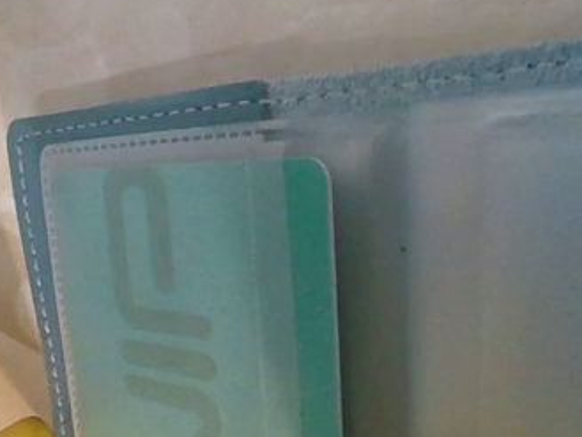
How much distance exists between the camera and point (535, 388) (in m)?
0.076

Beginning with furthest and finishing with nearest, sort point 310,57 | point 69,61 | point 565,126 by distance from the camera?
point 69,61 > point 310,57 > point 565,126

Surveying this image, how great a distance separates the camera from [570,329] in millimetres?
74

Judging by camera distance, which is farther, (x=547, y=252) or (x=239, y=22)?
(x=239, y=22)

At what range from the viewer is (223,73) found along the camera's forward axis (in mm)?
102

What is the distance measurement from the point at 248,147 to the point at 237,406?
1.38 inches

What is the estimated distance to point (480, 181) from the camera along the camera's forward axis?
0.253ft

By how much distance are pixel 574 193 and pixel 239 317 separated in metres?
0.043

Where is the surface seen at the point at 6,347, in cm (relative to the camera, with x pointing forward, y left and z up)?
(14.3, 6.1, -2.7)

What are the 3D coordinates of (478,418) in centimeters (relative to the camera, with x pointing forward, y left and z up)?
(8.0, -2.2, -2.3)

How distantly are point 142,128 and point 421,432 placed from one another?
0.059m

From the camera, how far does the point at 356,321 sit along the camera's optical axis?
0.087 meters

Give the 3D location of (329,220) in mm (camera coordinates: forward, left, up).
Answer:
(82, -4, 0)

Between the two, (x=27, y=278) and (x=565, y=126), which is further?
(x=27, y=278)

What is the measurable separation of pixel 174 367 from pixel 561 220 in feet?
0.188

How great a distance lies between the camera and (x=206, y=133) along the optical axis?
0.096 metres

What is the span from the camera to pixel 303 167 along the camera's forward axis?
0.275 feet

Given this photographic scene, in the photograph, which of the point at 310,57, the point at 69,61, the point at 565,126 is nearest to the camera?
the point at 565,126

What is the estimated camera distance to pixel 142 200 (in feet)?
0.332

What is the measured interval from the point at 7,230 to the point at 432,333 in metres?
0.094

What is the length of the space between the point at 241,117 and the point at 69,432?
0.224ft

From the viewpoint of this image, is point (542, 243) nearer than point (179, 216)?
Yes

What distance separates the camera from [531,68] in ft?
0.251
